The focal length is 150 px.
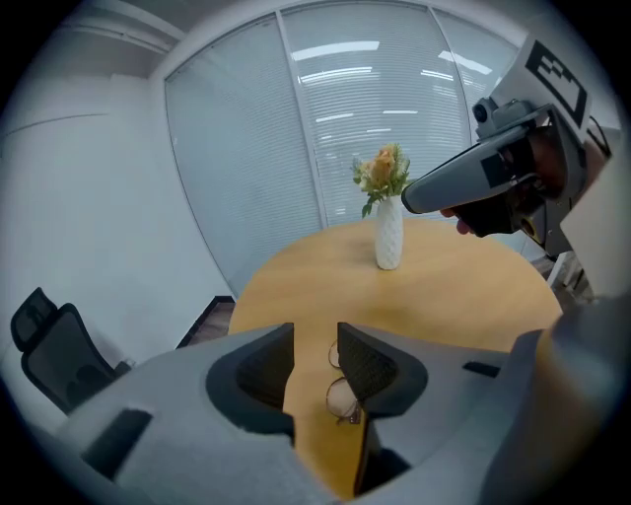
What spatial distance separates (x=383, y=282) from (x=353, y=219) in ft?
2.121

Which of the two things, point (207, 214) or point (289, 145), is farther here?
point (207, 214)

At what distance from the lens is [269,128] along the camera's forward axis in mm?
729

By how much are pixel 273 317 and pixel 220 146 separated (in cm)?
113.4

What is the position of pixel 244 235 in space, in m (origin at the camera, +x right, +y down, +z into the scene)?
(-0.568, -0.131, 1.114)

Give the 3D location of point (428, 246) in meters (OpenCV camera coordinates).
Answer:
(0.418, -0.020, 0.473)

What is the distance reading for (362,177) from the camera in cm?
33.1

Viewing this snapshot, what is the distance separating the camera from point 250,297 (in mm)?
435

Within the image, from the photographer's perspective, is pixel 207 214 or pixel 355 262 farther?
pixel 207 214

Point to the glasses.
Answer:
[343,396]

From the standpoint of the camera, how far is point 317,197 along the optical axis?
0.905 meters

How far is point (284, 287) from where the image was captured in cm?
44.9

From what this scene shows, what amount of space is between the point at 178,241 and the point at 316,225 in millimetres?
1190

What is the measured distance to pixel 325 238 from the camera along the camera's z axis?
2.408ft

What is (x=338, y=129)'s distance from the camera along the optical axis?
698 mm

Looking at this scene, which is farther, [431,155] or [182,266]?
[182,266]

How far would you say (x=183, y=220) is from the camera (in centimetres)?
103.3

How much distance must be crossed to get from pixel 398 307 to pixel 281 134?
1.018 m
